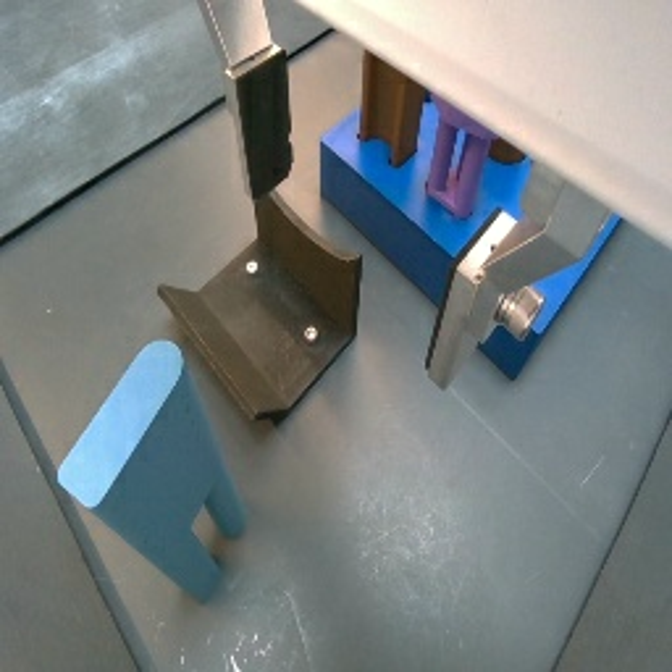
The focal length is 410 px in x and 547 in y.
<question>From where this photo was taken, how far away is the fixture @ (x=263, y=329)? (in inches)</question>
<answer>13.4 in or so.</answer>
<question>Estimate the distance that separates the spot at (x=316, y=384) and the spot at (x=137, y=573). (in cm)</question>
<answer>Close to 15.7 cm.</answer>
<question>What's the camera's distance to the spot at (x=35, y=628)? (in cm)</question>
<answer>I'd say 22.0 cm.</answer>
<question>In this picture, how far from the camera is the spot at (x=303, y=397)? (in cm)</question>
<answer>I'd say 32.0 cm.</answer>
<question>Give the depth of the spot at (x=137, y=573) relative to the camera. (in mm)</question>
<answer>Estimated at 266 mm.</answer>
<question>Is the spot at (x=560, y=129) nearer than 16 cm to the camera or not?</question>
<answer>Yes.</answer>
